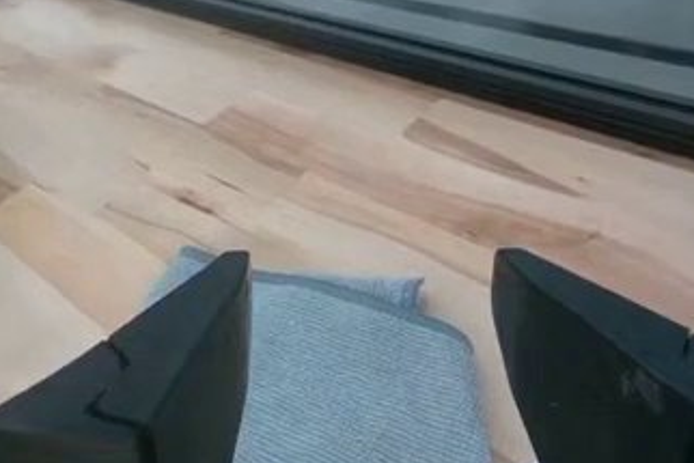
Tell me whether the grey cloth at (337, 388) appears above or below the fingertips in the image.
Below.
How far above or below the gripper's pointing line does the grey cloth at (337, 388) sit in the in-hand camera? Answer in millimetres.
112 millimetres down.
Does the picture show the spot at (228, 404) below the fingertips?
Yes.
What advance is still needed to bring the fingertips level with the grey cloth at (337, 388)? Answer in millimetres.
109 millimetres.
